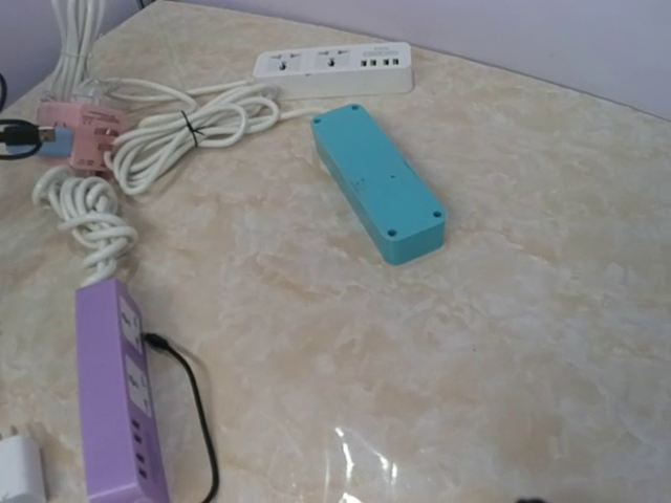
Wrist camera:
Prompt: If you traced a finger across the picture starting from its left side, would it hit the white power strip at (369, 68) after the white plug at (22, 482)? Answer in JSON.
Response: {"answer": "yes"}

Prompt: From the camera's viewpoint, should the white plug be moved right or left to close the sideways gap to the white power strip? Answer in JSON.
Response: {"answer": "right"}

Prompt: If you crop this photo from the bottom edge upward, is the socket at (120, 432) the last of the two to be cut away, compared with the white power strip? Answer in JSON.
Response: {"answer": "no"}

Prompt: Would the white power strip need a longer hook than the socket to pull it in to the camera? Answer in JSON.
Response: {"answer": "yes"}

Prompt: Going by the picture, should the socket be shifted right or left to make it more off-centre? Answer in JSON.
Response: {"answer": "left"}

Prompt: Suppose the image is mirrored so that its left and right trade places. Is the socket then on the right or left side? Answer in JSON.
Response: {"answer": "right"}

